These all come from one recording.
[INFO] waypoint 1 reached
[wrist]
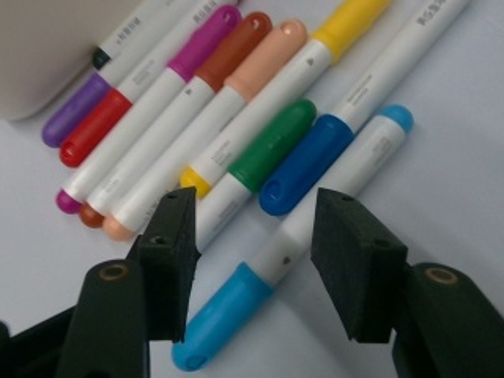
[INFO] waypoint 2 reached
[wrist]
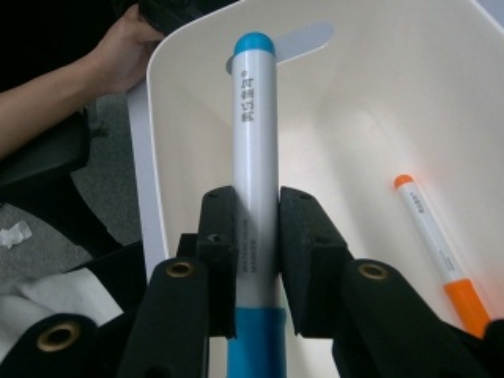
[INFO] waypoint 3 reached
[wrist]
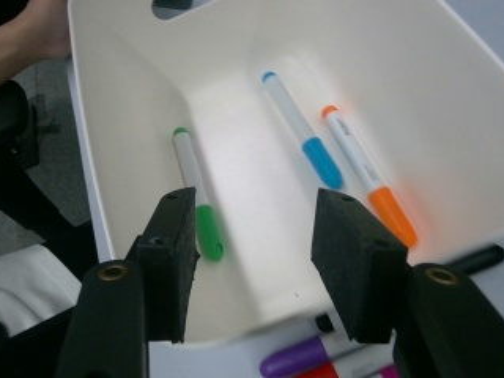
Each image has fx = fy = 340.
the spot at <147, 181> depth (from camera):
21.5 cm.
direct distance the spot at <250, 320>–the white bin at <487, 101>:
19.4 cm.
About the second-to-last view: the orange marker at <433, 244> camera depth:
25.9 cm.
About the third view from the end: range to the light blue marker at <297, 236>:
13.4 cm.
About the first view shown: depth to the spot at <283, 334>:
13.5 cm.
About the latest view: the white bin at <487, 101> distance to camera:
16.3 cm.
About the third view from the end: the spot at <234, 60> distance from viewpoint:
16.3 cm.
